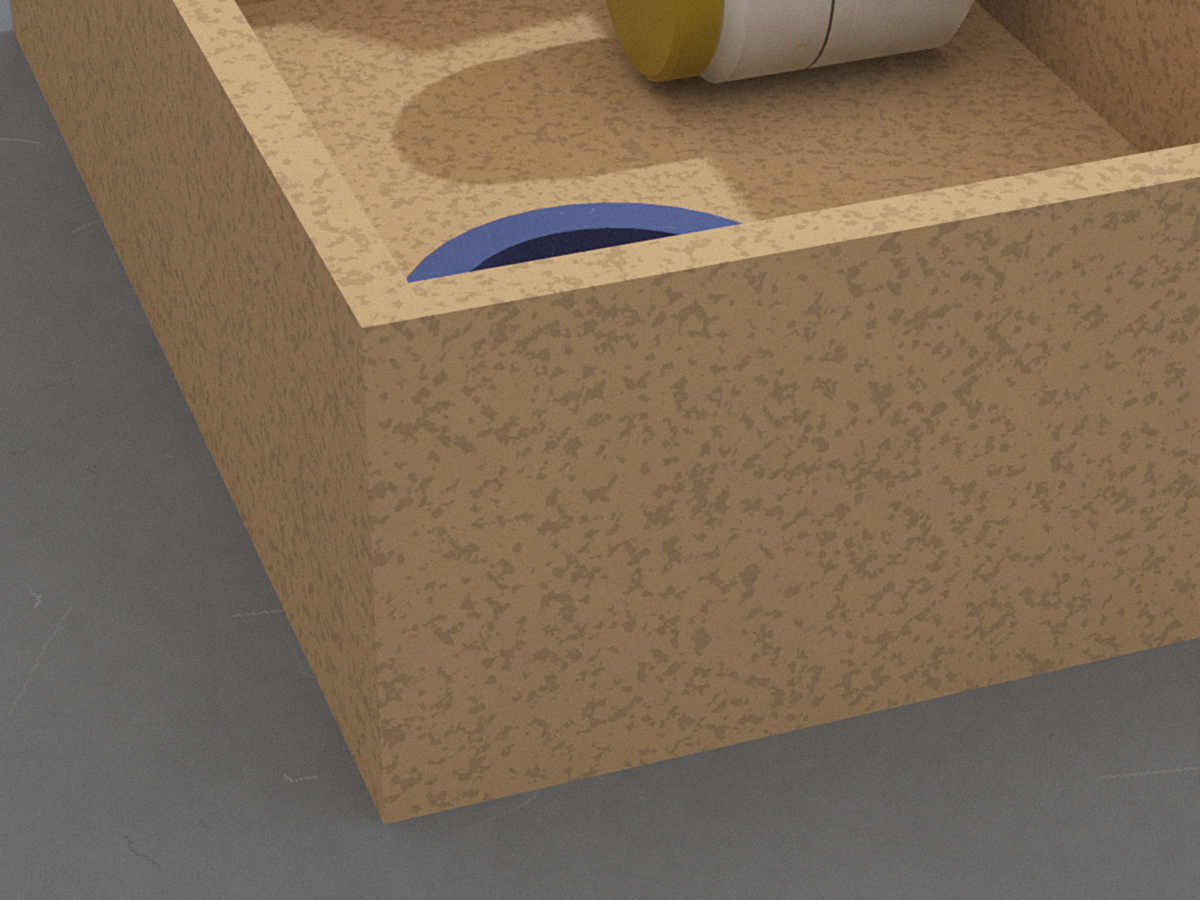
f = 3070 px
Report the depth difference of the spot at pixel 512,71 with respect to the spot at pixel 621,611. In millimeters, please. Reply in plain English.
292 mm more distance.
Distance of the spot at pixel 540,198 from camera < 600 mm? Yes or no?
No.
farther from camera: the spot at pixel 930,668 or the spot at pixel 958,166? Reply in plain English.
It would be the spot at pixel 958,166.
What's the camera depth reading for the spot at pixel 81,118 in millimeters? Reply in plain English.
849 mm, roughly.
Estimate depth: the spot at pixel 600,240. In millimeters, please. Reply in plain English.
That's 736 mm.
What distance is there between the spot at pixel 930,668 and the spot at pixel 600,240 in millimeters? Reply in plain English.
Estimated: 140 mm.
